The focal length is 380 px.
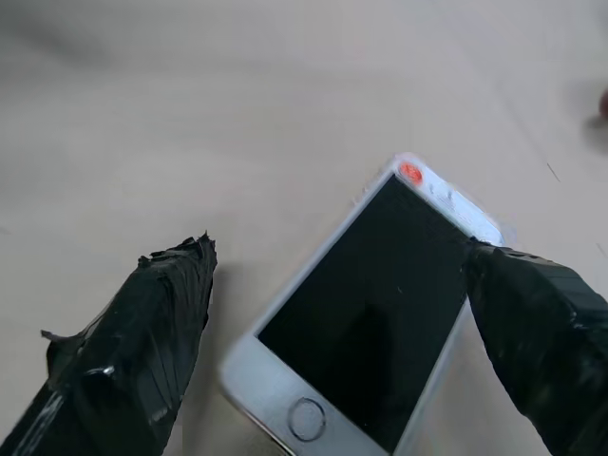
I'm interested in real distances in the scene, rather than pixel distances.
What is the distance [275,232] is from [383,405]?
0.197ft

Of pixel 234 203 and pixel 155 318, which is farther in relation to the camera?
pixel 234 203

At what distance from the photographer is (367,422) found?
9.9cm

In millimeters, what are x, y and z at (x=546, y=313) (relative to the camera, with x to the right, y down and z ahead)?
(44, 15, 66)

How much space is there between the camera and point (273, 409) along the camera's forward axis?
0.094 meters

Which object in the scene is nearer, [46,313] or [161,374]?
[161,374]

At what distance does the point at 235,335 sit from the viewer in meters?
0.101

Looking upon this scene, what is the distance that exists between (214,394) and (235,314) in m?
0.021

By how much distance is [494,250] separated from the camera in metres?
0.088

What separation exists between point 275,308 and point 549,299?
67 millimetres

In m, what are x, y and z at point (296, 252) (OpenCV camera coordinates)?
(-0.001, 0.008, 0.121)

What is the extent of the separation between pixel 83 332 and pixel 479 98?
211 millimetres

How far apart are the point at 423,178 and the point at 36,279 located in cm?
13.8

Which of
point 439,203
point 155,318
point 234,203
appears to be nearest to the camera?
point 155,318

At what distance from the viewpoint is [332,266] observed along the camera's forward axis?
121 millimetres

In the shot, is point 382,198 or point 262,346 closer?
point 262,346

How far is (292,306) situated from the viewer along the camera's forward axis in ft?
0.361

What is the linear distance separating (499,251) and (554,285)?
0.75 inches

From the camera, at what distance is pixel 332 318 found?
0.363 feet

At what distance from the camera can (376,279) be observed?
0.401ft

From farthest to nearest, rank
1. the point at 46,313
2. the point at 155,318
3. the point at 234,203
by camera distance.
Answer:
the point at 234,203 → the point at 46,313 → the point at 155,318

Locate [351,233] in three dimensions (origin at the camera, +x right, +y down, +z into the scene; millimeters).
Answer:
(18, 2, 131)

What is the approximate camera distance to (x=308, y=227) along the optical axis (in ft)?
0.420
